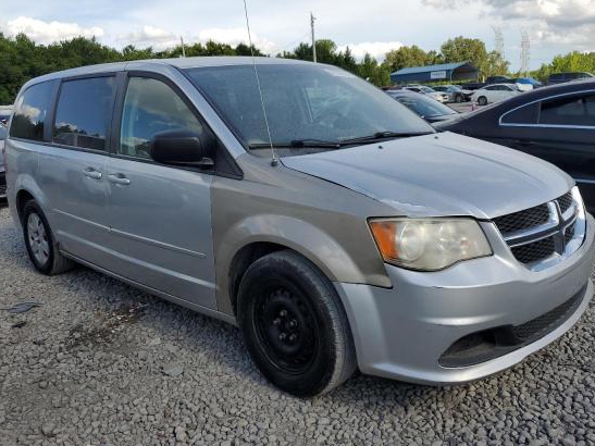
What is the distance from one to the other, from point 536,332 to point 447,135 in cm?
156

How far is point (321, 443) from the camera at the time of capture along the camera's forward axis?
254cm

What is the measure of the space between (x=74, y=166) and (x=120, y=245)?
2.59 feet

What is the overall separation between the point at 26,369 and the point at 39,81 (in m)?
2.84

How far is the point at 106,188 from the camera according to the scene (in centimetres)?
382

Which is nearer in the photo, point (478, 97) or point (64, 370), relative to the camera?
point (64, 370)

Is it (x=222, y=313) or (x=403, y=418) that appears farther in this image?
(x=222, y=313)

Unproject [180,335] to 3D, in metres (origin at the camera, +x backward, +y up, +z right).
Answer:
(-3.73, -0.74, -0.77)

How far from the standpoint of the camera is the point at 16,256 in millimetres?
5984

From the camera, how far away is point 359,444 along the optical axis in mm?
2519

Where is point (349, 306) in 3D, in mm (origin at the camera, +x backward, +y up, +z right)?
(-2495, -365, 230)

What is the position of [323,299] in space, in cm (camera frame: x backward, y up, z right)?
(-256, -35, 12)

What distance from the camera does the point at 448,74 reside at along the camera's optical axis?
7196 cm

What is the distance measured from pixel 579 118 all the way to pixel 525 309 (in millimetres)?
3663

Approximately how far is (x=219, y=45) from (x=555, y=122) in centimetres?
6595

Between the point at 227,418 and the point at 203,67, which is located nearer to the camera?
the point at 227,418

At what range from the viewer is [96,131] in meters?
4.04

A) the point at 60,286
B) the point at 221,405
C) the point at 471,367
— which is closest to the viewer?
the point at 471,367

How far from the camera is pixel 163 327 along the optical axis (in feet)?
12.7

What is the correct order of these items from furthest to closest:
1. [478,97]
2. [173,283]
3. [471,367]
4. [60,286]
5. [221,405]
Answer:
[478,97], [60,286], [173,283], [221,405], [471,367]

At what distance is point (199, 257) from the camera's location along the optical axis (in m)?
3.22

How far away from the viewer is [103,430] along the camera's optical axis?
2756mm

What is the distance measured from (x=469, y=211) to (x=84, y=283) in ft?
11.9
